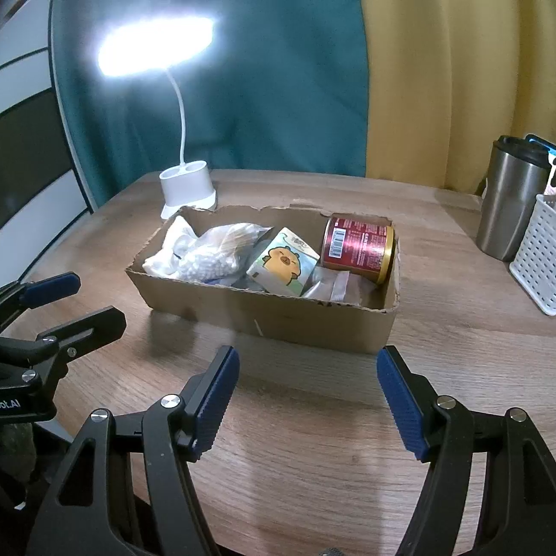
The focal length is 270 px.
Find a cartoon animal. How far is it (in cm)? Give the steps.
Location: (281, 261)
Edges: (268, 250), (299, 275)
Size in pixels = sqrt((299 - 268)^2 + (275 - 250)^2) = 40 px
Real size ≈ 3.4 cm
Depth = focal length * real size / size in pixels = 270 * 3.4 / 40 = 22.9 cm
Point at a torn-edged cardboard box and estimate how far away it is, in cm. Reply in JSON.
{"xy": [343, 327], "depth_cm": 19.8}
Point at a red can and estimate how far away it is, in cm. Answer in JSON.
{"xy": [355, 246], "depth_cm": 22.9}
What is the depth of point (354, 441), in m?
0.172
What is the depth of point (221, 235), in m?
0.253
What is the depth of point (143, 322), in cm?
26.0
